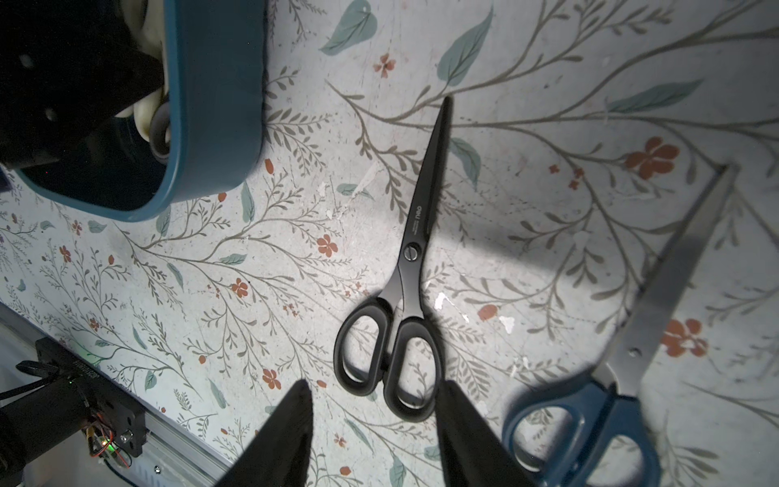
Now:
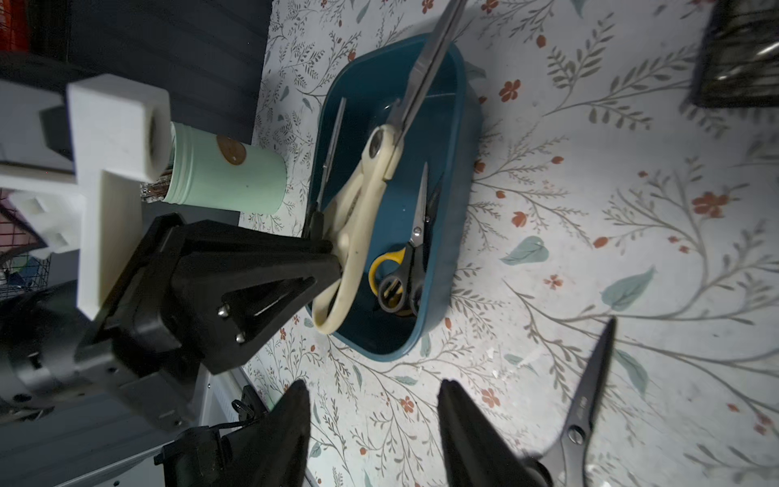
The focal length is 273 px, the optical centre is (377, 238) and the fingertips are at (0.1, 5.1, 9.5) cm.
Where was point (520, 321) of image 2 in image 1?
[350, 135]
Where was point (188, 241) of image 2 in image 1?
out of view
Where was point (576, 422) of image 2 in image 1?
[412, 239]
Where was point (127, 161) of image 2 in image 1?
out of view
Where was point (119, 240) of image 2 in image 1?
out of view
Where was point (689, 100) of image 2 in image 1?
out of view
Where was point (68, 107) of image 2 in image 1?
out of view
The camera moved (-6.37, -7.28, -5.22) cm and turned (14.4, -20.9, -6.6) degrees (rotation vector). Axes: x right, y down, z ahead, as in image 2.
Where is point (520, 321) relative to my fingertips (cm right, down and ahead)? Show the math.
Same point in image 1: (350, 135)
Lens distortion: small, but non-square pixels can throw off triangulation
Estimated depth: about 21.2 cm
Right of the camera: about 11.1 cm
Down from the camera: about 6.0 cm
From the fingertips = (right, down, depth) - fingertips = (11.1, 6.0, 21.2) - (0.1, 5.1, 9.5) = (11.0, 0.9, 11.7) cm
Is that point where the fingertips would close? no
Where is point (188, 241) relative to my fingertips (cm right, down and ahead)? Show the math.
Same point in image 1: out of view, so can't triangulate
Estimated depth: about 14.4 cm
Right of the camera = (x - centre x) * depth / focal length = (188 - 377) * 14.4 / 273 = -10.0 cm
Down from the camera = (y - centre y) * depth / focal length = (241 - 238) * 14.4 / 273 = 0.2 cm
From the fingertips = (right, down, depth) - fingertips = (-10.0, 0.2, 14.4) - (0.1, 5.1, 9.5) = (-10.1, -4.9, 4.9) cm
Is that point where the fingertips would close? no
